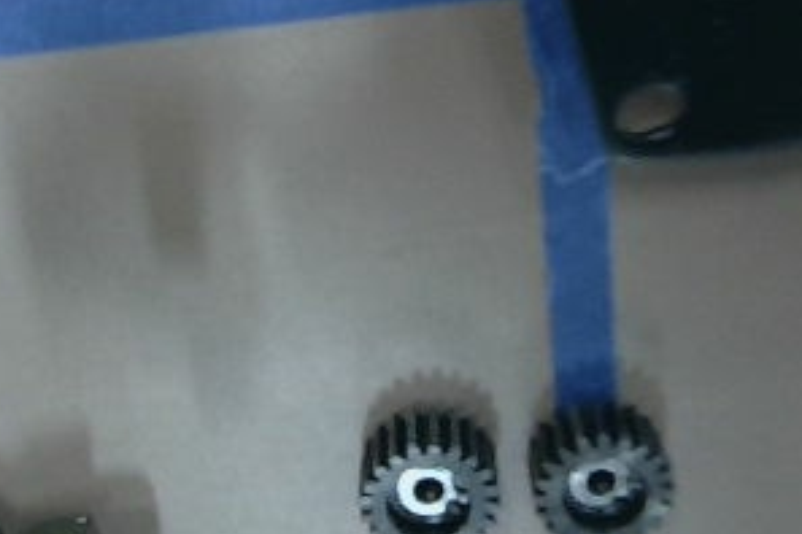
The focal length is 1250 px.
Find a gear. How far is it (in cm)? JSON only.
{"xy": [600, 470], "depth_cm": 19.4}
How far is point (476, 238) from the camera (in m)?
0.186
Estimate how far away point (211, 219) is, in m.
0.184
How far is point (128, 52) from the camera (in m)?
0.174
